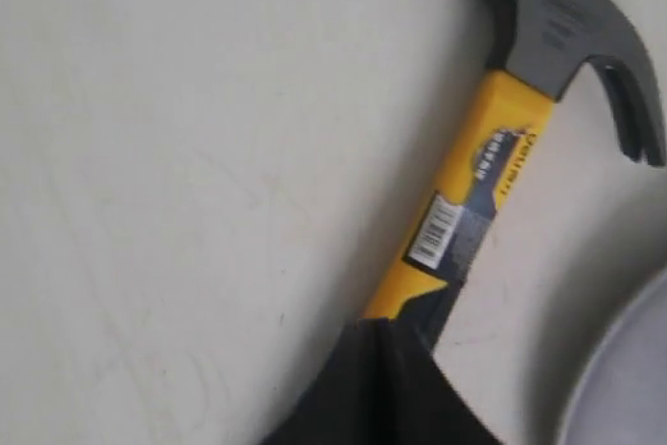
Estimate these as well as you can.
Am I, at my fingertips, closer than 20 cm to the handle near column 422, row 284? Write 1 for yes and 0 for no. 1
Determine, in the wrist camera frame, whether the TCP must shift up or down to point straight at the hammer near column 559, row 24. up
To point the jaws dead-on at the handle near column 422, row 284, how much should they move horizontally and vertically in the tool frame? 1.4 cm to the right / 2.9 cm down
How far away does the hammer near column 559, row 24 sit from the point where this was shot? 20.0 cm
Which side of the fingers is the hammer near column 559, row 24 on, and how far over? 5.6 cm to the right
